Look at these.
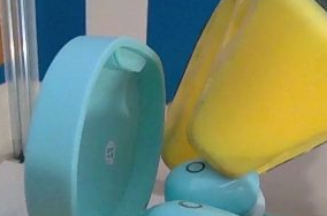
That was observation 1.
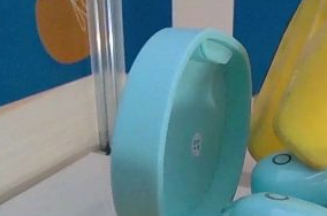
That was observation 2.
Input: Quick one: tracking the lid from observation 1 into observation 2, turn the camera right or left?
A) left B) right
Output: B
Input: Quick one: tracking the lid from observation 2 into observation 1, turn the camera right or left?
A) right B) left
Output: B
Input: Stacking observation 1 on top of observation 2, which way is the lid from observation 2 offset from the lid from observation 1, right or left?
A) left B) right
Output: B
